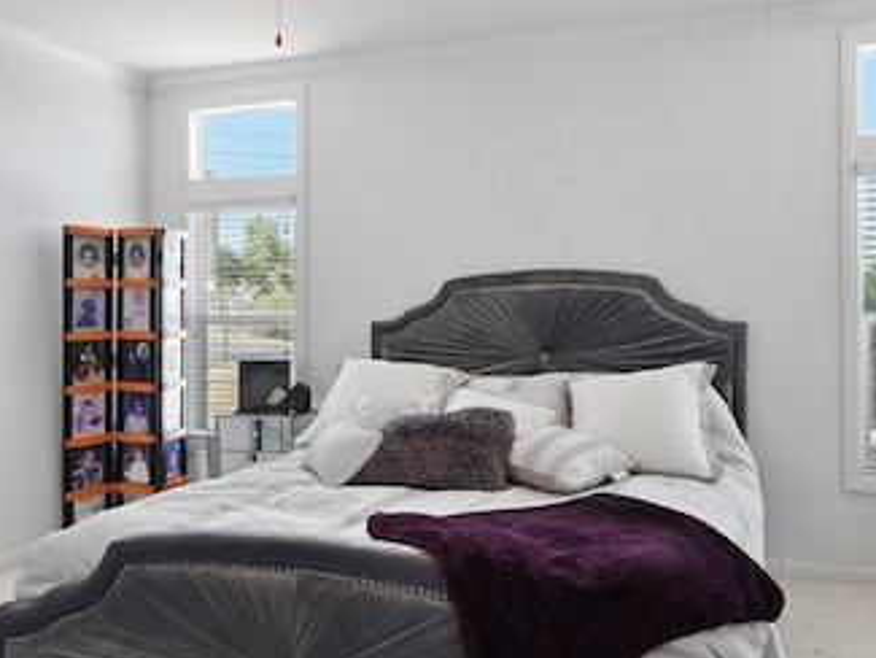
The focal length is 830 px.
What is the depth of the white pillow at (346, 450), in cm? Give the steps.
Edges: (366, 426), (319, 482)
Real size ≈ 26.4 cm
Size in the image = √((366 - 319)² + (482 - 426)²) = 73 px
Depth = focal length × real size / size in the image = 830 × 26.4 / 73 = 300.2 cm
